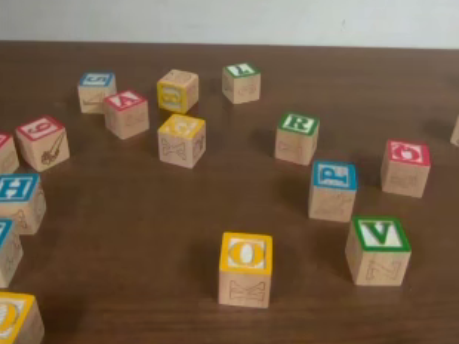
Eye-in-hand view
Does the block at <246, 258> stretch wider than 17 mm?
Yes
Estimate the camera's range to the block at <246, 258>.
282 mm
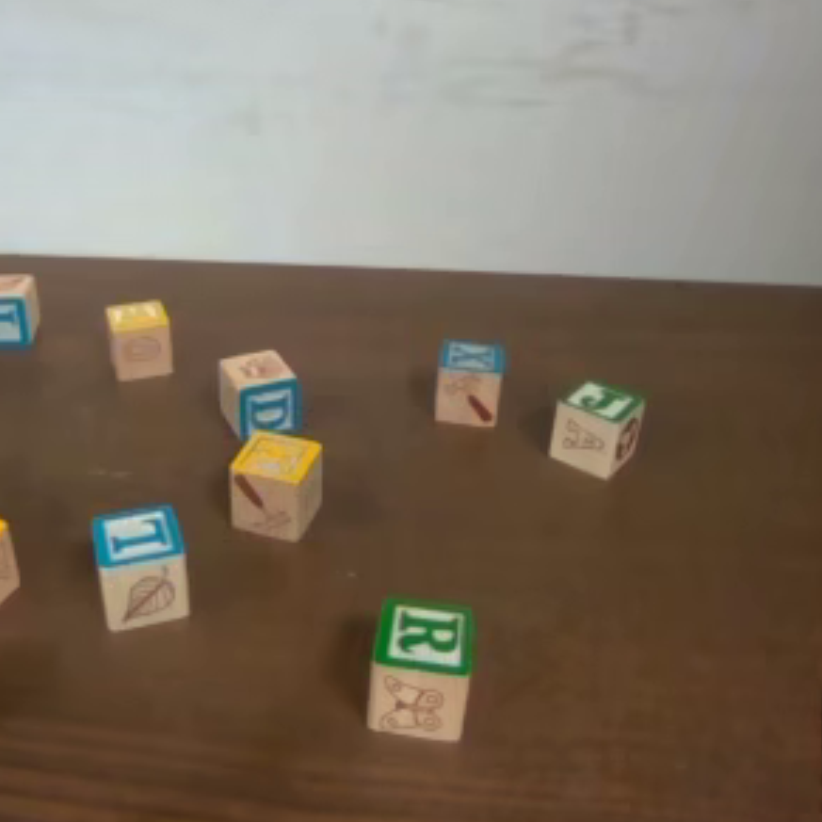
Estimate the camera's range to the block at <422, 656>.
284 mm
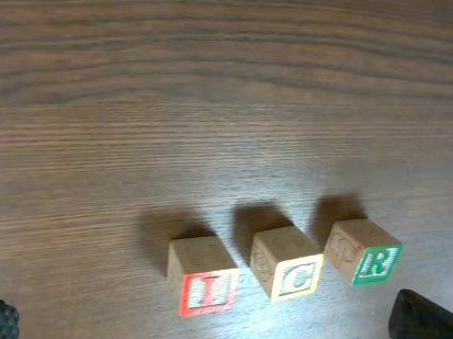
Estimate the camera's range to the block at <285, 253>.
200 mm
